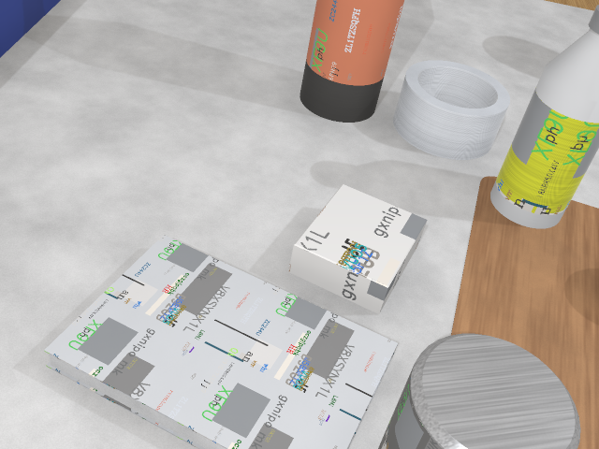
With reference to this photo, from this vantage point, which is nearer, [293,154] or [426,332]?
[426,332]

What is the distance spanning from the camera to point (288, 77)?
0.700 meters

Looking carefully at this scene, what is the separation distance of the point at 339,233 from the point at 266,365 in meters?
0.121

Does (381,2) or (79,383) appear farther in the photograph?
(381,2)

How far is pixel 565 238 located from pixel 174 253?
1.052 feet

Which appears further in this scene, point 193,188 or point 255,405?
point 193,188

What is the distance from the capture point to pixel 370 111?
0.658 metres

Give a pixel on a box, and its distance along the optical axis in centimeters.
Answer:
[357, 247], 47.7 centimeters

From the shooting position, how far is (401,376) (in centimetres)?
43.3

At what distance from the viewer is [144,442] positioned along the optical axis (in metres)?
0.372

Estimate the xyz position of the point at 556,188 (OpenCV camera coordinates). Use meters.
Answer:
(0.203, -0.028, 0.543)

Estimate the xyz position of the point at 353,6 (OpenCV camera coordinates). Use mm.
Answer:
(45, -183, 577)

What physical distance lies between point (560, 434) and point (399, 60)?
55.5cm

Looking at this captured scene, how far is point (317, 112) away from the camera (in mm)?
651

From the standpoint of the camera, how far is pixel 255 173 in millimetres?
569

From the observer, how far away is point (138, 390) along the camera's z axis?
0.378 m

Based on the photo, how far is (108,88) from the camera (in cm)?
63.1

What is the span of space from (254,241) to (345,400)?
15.4 cm
